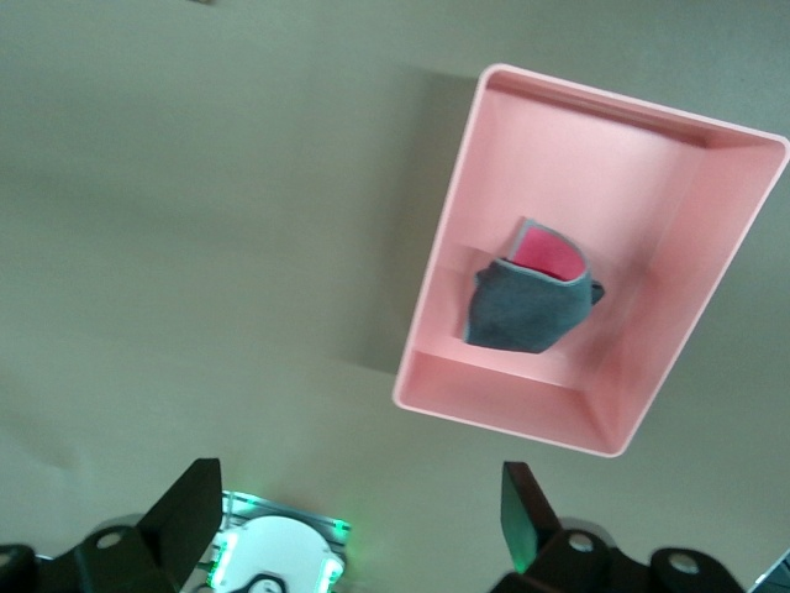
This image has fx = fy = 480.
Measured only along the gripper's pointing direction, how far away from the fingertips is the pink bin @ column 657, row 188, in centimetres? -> Around 31.8 centimeters forward.
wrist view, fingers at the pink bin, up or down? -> Up in the wrist-cam view.
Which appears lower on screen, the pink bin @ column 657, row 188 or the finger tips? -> The finger tips are lower in the picture.
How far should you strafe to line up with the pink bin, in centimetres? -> 26.9 centimeters to the right.
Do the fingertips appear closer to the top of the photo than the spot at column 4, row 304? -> No.
